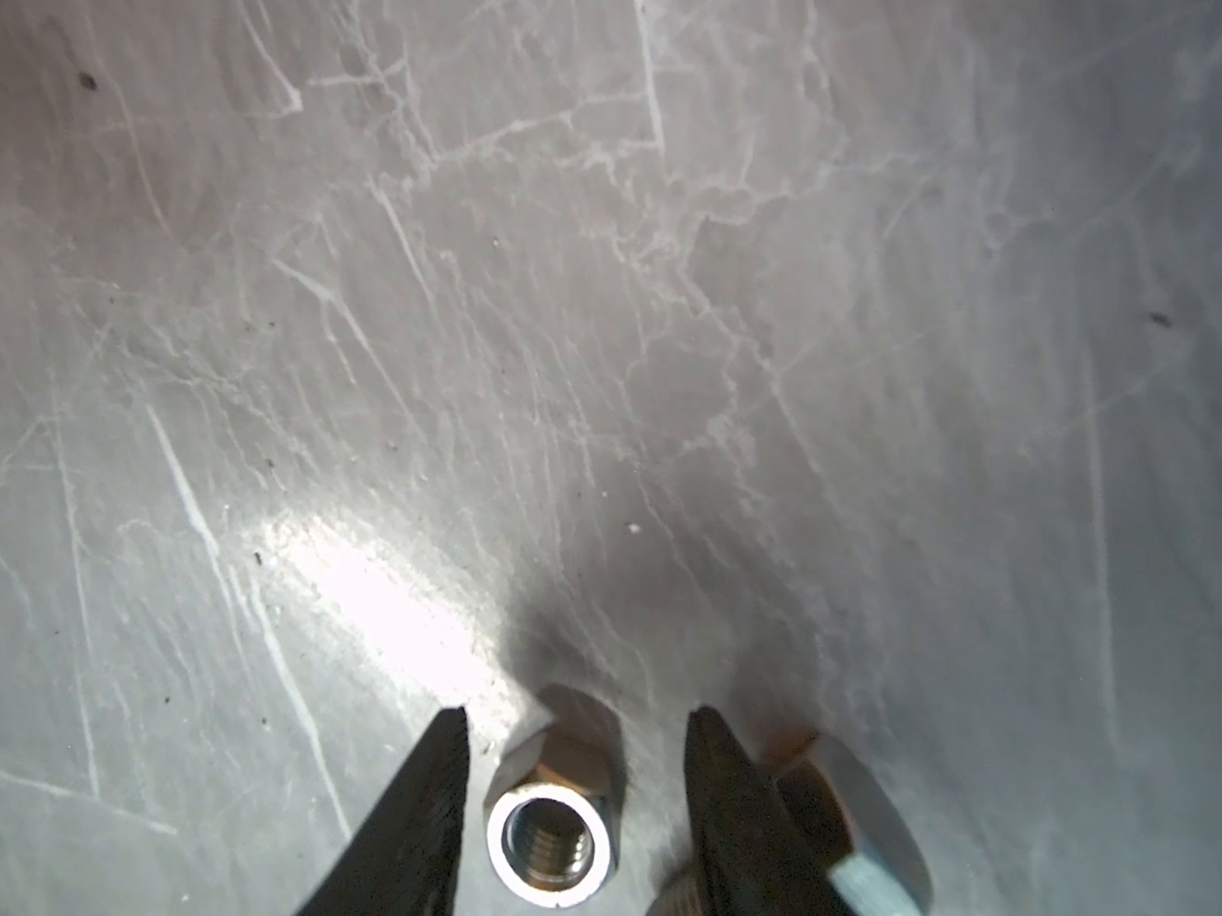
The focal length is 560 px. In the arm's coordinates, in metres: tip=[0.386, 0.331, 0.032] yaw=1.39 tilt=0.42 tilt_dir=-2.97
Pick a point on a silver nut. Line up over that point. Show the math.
Silver nut: at (550, 840)
Going straight down, the gripper lands at: (582, 688)
Offset right in the picture ≈ -0.005 m
Offset up in the picture ≈ -0.024 m
Picture right, in the arm's axes = (cos(yaw), sin(yaw)) = (cos(1.39), sin(1.39)) = (0.180, 0.984)
Picture up, in the arm's axes = (-sin(yaw), cos(yaw)) = (-0.984, 0.180)
Move = offset right × picture right + offset up × picture up = -0.005 × (0.180, 0.984) + (-0.024) × (-0.984, 0.180) = (0.023, -0.009) m
New position = tip + move = (0.386, 0.331) + (0.023, -0.009) = (0.409, 0.322) m
Distance to move = √(0.023² + (-0.009)²) = 0.025 m
Lined up already (within 0.02 m)? 0.025 ≥ 0.02, so no
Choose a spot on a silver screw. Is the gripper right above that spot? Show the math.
Silver screw: at (866, 831)
Going straight down, the gripper lands at: (582, 688)
Offset right in the picture ≈ 0.046 m
Offset up in the picture ≈ -0.007 m
Picture right, in the arm's axes = (cos(yaw), sin(yaw)) = (cos(1.39), sin(1.39)) = (0.180, 0.984)
Picture up, in the arm's axes = (-sin(yaw), cos(yaw)) = (-0.984, 0.180)
Move = offset right × picture right + offset up × picture up = 0.046 × (0.180, 0.984) + (-0.007) × (-0.984, 0.180) = (0.015, 0.044) m
New position = tip + move = (0.386, 0.331) + (0.015, 0.044) = (0.401, 0.375) m
Distance to move = √(0.015² + 0.044²) = 0.046 m
Lined up (within 0.02 m)? 0.046 ≥ 0.02, so no
